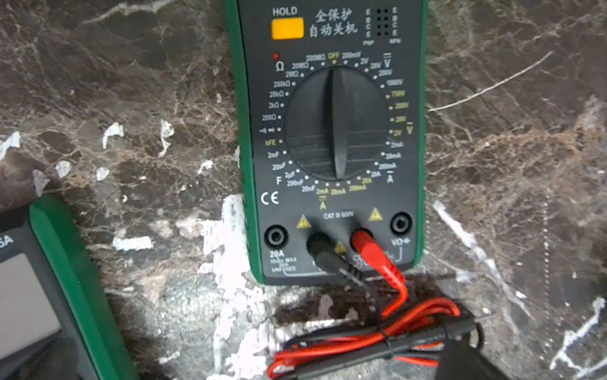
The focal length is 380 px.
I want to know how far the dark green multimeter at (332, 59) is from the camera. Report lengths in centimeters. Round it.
15 centimeters
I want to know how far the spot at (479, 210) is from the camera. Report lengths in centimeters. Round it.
21 centimeters
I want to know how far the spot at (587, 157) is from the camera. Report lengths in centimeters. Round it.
22 centimeters
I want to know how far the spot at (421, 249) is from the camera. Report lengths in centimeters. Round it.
18 centimeters
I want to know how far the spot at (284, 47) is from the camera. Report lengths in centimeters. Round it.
15 centimeters
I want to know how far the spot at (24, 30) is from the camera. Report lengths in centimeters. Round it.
15 centimeters
